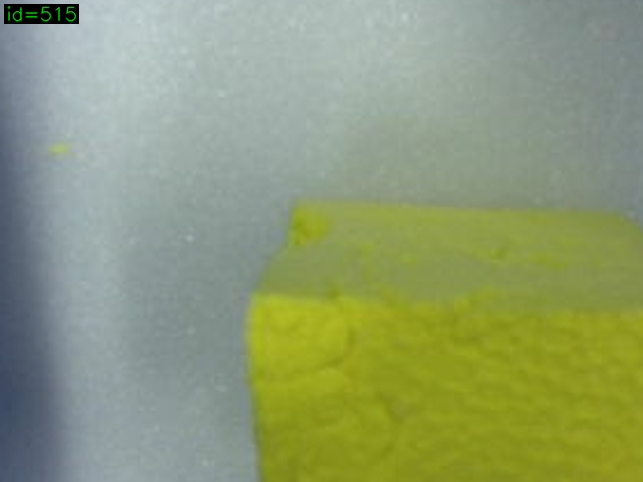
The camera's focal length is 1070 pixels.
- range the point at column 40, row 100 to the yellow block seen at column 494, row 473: 107 mm
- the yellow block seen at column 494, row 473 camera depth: 140 mm
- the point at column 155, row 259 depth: 199 mm
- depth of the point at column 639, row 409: 137 mm
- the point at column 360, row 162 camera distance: 193 mm
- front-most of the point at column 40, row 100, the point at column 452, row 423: the point at column 452, row 423
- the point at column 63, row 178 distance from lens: 197 mm
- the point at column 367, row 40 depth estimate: 188 mm
